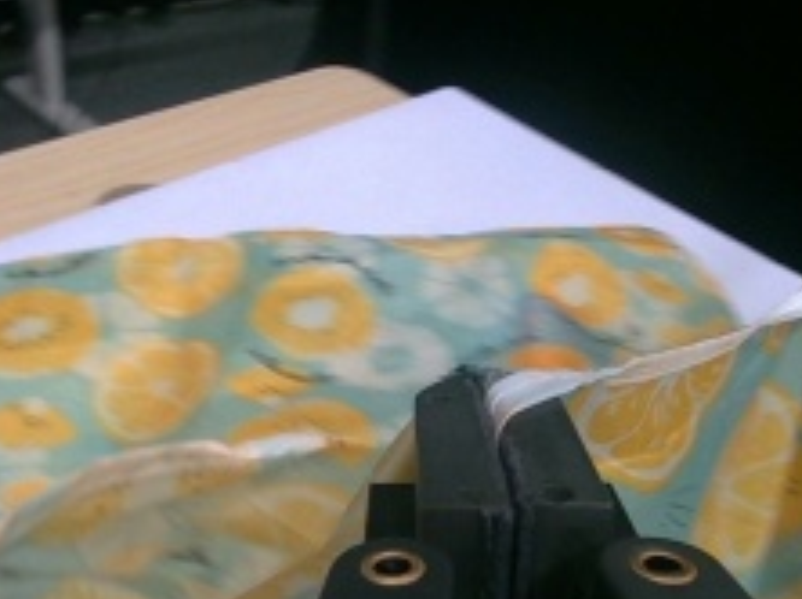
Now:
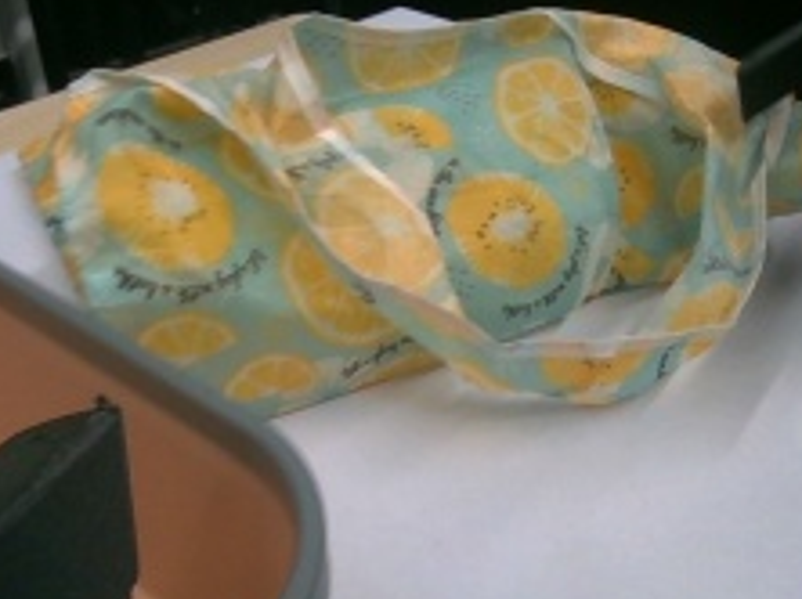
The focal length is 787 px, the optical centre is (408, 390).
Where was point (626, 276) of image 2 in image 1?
out of view
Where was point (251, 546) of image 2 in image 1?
out of view
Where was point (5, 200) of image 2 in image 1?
out of view
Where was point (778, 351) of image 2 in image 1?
out of view
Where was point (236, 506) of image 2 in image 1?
out of view
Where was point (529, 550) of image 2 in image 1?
out of view
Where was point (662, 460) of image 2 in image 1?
out of view
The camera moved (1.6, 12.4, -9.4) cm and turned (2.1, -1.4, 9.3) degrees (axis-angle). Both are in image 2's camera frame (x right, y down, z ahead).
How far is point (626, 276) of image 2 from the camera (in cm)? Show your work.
Same point in image 1: out of view, so can't triangulate
Depth by eye ~ 34.5 cm
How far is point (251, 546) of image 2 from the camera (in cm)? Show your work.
Same point in image 1: out of view, so can't triangulate
Depth by eye ~ 17.5 cm
